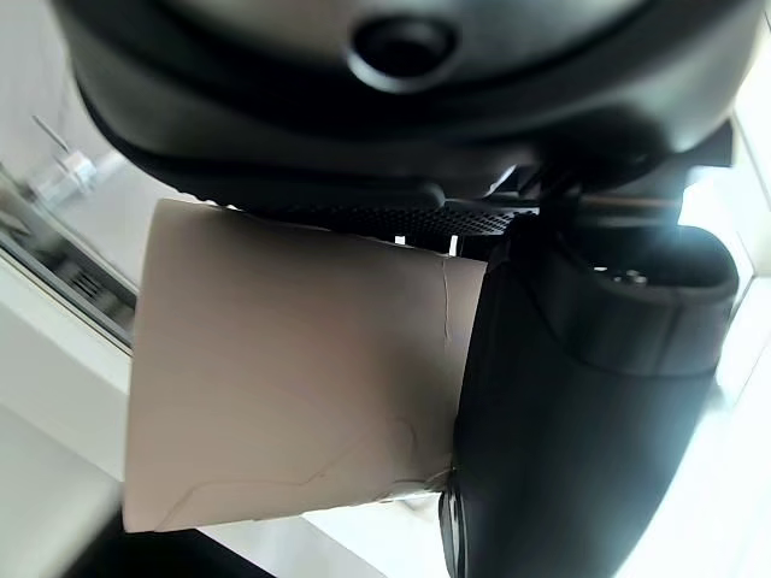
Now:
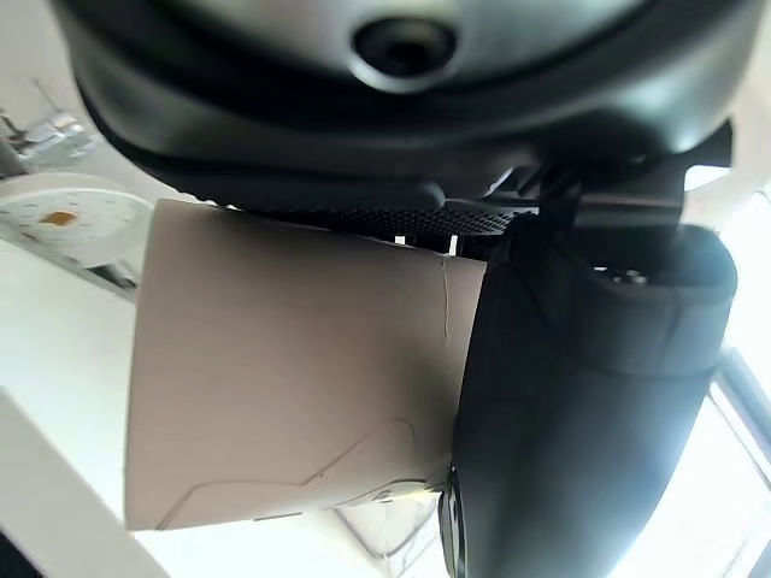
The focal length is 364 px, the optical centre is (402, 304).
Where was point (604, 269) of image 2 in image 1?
on the gripper
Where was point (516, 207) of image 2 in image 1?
on the gripper
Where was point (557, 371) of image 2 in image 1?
on the gripper
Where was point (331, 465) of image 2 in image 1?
moved
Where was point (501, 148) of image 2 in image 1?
on the gripper
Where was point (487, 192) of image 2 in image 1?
on the gripper
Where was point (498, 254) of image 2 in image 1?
on the gripper
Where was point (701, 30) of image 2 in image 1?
on the gripper
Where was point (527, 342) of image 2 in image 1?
on the gripper
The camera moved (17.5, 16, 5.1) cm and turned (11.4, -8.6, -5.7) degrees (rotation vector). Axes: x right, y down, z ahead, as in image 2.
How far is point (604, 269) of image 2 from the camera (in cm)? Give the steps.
Same point in image 1: it moves with the camera, so can't triangulate
Depth by eye ≈ 5.5 cm
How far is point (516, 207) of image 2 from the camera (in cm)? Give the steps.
Same point in image 1: it moves with the camera, so can't triangulate
Depth by eye ≈ 7.0 cm
